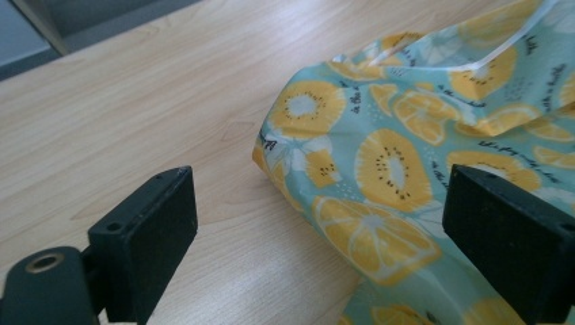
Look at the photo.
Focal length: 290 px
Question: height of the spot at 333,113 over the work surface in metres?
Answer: 0.068 m

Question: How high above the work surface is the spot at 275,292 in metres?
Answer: 0.000 m

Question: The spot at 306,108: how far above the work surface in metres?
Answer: 0.067 m

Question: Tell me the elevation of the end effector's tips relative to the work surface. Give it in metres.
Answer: 0.105 m

